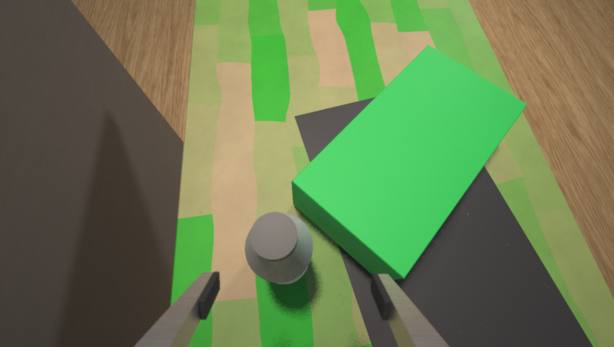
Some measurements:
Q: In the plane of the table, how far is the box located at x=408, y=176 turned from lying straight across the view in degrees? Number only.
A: 48
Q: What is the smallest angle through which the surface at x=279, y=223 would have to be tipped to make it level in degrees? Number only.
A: 0
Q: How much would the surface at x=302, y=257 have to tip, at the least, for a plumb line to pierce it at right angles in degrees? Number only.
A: 66
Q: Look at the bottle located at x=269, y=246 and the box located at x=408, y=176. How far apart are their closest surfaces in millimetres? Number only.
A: 28
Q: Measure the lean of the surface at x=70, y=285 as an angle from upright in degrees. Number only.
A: 0
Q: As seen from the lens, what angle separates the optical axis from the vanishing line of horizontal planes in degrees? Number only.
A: 67
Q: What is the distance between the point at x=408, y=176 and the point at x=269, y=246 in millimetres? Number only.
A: 173
